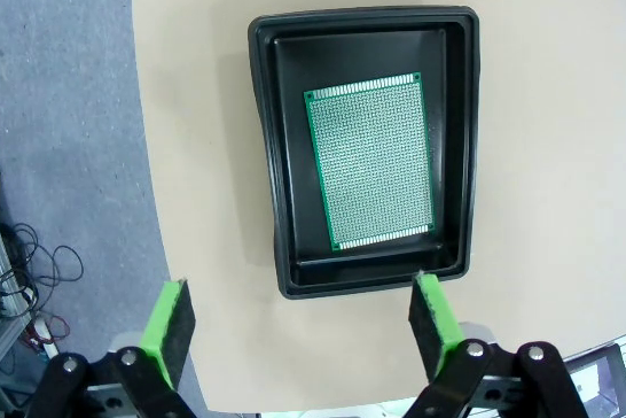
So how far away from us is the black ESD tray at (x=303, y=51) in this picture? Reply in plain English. I'd say 10.1 in.
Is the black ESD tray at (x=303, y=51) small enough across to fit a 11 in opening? yes
